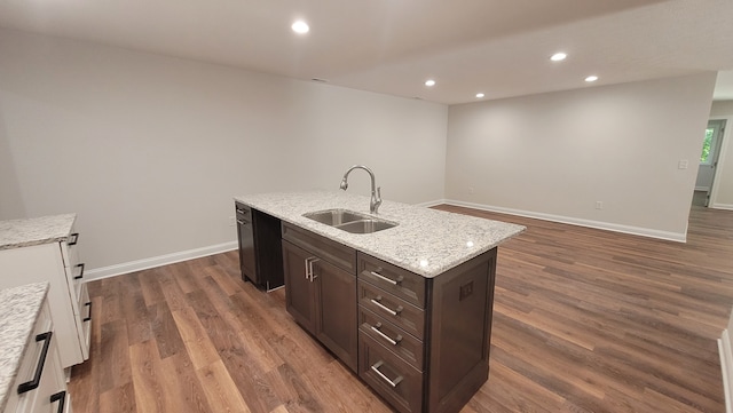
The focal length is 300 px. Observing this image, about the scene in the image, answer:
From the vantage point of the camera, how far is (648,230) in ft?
14.9

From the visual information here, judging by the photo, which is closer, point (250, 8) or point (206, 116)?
point (250, 8)

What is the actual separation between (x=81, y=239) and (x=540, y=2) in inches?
178

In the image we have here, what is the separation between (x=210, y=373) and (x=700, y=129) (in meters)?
6.24

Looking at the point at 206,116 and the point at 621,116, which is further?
the point at 621,116

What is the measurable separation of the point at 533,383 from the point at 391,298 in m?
1.12

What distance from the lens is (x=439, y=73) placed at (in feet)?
12.9

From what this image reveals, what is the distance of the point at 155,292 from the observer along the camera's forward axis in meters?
2.87

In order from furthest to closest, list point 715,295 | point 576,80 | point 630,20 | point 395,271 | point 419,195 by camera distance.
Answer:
point 419,195
point 576,80
point 715,295
point 630,20
point 395,271

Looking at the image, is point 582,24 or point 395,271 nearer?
point 395,271

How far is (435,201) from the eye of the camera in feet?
23.1

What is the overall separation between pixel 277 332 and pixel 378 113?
4.29 metres

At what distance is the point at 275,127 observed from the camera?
4.16 meters

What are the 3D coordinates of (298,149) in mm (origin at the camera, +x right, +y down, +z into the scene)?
(-1014, -852, 4457)

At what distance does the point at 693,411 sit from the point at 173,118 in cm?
476

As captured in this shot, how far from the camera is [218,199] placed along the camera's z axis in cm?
381

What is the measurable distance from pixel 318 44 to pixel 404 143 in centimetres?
346

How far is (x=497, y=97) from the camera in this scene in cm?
585

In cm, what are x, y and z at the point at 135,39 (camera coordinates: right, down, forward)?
(-211, -153, 274)

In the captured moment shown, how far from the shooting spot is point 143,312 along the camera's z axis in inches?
99.2

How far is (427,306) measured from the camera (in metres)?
1.30

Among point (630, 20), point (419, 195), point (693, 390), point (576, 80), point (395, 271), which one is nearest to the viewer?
point (395, 271)

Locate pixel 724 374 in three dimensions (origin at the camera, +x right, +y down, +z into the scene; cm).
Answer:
(215, 101, 180)
